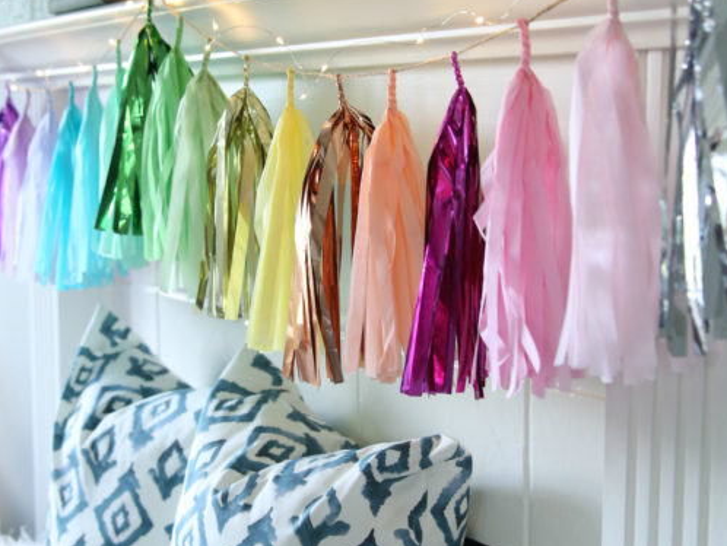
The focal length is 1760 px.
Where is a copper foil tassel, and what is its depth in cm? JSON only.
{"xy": [323, 243], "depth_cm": 184.8}
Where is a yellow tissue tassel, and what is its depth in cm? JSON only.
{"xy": [279, 227], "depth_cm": 190.6}
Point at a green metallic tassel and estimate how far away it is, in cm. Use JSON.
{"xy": [132, 137], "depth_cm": 213.9}
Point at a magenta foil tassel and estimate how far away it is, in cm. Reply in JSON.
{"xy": [450, 260], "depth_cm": 170.7}
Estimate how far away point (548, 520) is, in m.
1.837
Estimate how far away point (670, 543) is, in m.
1.619
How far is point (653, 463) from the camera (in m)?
1.624
